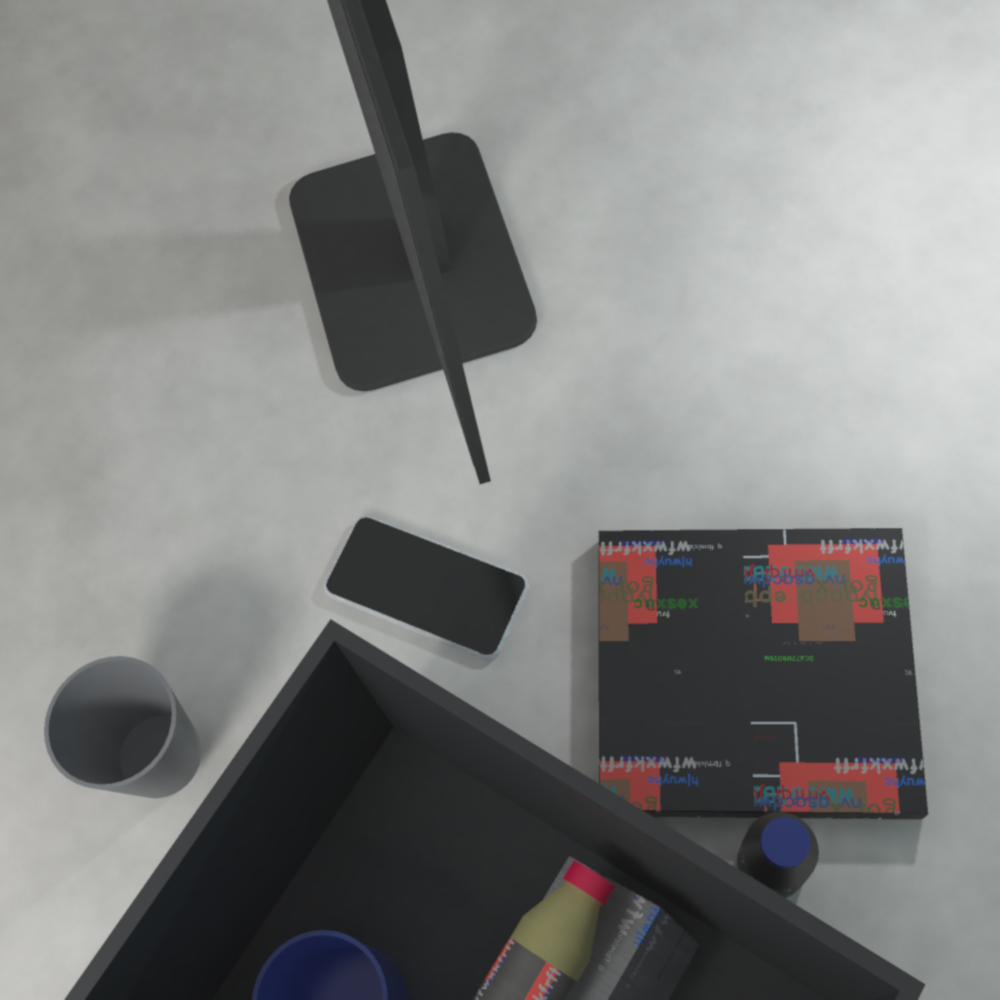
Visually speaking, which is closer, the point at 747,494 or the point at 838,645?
the point at 838,645

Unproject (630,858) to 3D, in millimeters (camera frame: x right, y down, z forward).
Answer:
(82, 227, 877)

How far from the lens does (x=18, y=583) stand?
1.09 m

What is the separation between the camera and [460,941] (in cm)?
95.0

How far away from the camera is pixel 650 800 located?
3.135 feet

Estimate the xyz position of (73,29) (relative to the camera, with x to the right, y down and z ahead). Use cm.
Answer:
(-40.0, -44.1, 130.1)

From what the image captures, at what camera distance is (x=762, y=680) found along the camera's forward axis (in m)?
0.98

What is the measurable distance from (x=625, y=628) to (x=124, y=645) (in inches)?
15.02

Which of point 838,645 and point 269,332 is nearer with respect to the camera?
point 838,645

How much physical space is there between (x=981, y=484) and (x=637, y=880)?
394 mm

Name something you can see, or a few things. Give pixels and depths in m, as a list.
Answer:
- box (759,674): 0.982 m
- monitor (372,249): 1.165 m

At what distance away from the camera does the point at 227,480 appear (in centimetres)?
110.5

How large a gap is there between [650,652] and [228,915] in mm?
340

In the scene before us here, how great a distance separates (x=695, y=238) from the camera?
1152 mm

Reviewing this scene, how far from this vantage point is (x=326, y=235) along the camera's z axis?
117.4 cm

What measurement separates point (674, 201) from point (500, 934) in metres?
0.61

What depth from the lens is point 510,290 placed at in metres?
1.14

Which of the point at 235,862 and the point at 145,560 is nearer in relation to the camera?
the point at 235,862
